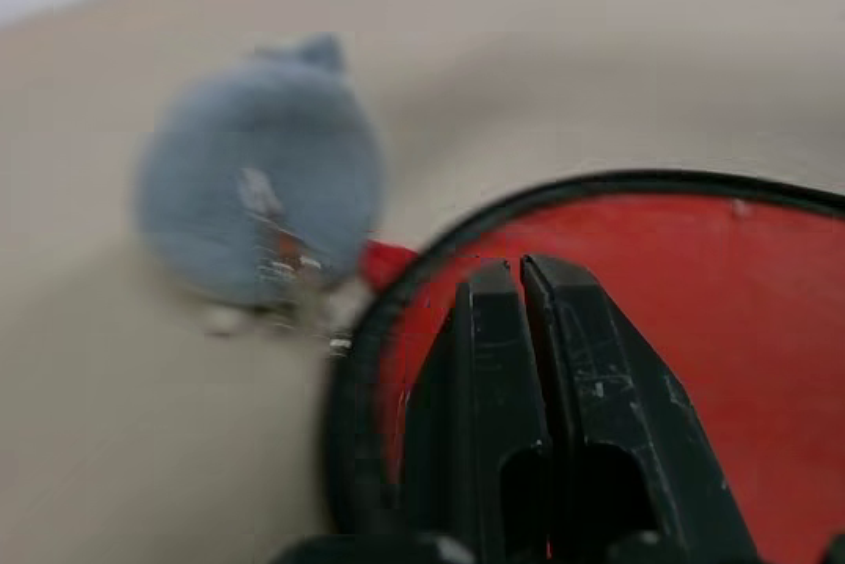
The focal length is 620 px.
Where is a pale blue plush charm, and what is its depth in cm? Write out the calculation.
Pixel: (264, 143)
Opposite edges: (138, 227), (373, 138)
Size in pixels = sqrt((373 - 138)**2 + (227 - 138)**2) = 251 px
Physical size ~ 7.7 cm
Distance from the camera = focal length * physical size / size in pixels = 620 * 7.7 / 251 = 19.0 cm
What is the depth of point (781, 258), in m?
0.189
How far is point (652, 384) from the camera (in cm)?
6.7
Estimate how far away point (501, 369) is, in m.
0.068
